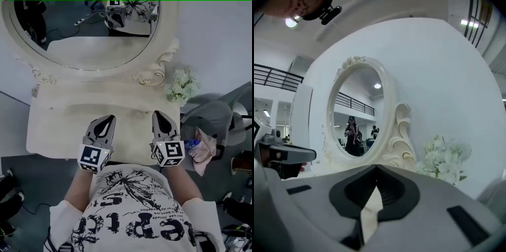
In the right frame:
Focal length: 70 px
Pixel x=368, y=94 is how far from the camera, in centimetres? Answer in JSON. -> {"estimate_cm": 37.6}
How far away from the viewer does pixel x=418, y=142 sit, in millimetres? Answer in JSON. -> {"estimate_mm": 257}
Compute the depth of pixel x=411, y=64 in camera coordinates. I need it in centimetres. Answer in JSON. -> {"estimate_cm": 28.1}
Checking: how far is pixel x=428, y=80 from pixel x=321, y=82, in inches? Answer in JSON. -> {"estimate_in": 43.0}
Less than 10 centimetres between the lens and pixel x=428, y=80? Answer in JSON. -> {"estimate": false}
